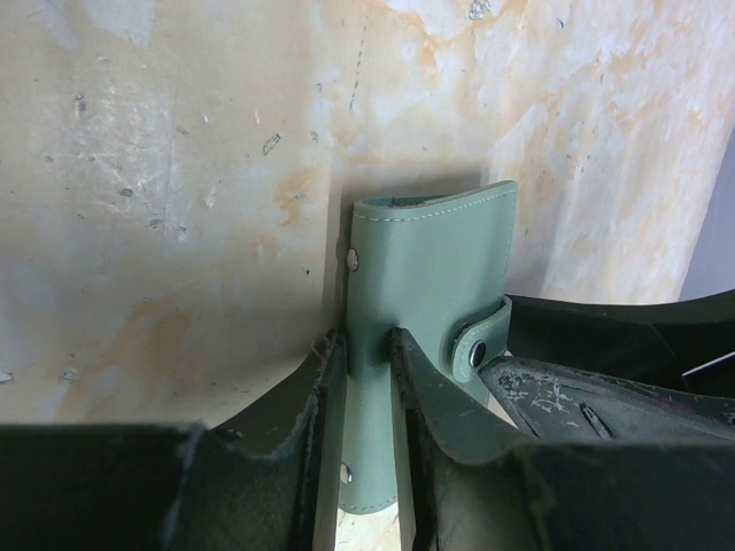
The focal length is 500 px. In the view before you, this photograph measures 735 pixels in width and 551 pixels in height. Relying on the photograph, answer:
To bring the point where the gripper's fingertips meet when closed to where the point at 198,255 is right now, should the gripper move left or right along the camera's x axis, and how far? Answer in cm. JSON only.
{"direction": "left", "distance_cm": 3.7}

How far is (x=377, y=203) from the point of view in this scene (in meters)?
0.140

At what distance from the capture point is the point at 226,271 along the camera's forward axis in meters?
0.118

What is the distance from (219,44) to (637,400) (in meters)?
0.158

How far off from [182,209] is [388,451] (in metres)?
0.104

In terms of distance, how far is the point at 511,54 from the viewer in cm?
17.6

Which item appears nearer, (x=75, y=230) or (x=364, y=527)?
(x=75, y=230)

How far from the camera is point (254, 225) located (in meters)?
0.119

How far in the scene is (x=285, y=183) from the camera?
0.123 m

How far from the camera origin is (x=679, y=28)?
289 millimetres

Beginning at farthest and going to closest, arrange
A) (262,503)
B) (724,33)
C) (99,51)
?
(724,33) > (99,51) > (262,503)

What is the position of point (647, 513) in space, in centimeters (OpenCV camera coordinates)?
(1.7, 1.4, 3.0)

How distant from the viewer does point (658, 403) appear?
6.23 inches

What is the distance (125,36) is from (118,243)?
0.127 feet

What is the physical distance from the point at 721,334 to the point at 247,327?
0.184 metres

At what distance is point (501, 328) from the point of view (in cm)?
18.9

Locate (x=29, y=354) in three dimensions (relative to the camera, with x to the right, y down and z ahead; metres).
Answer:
(-0.064, 0.015, 0.092)

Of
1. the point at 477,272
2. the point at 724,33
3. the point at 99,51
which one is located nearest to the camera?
the point at 99,51

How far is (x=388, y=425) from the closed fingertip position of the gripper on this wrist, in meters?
0.032

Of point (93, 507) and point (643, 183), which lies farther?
point (643, 183)

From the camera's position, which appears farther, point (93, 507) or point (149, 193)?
point (149, 193)

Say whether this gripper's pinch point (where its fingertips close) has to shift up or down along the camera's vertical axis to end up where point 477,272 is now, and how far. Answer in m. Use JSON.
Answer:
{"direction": "up", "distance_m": 0.020}

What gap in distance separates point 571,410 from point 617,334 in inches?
2.02

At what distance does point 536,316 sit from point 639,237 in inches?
7.94

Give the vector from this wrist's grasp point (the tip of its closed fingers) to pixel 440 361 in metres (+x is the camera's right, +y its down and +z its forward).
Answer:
(0.026, 0.010, 0.021)

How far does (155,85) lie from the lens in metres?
0.094

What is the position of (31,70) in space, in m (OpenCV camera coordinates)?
(-0.055, -0.034, 0.080)
